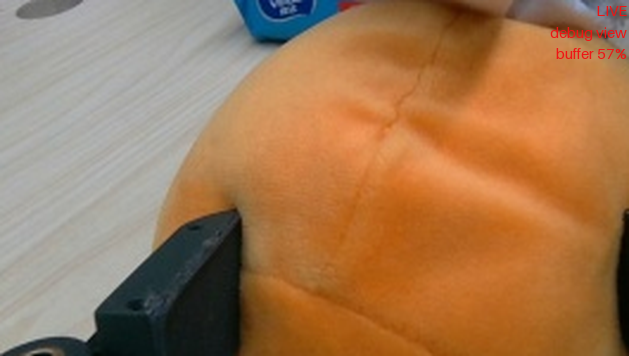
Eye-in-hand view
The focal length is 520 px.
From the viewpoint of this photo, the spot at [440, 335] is three inches away.
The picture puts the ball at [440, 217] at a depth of three inches.
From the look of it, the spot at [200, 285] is three inches from the camera.
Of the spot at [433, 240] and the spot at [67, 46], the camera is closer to the spot at [433, 240].
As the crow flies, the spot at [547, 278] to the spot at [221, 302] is two inches.
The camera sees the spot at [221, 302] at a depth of three inches.
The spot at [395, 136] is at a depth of three inches.
